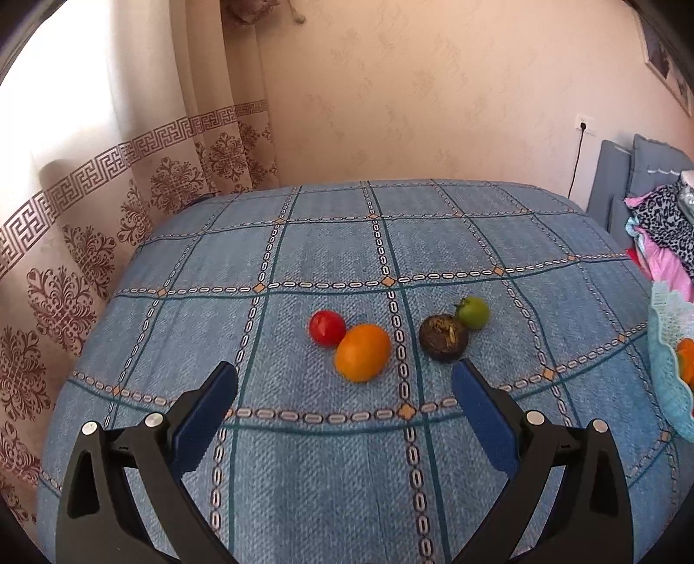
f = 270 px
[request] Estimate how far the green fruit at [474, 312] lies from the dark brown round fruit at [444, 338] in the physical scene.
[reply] about 3.9 centimetres
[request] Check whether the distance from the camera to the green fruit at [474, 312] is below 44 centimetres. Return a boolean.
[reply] true
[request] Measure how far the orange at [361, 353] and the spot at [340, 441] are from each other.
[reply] about 6.0 centimetres
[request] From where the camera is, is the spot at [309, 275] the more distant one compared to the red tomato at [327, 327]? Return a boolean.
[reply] true
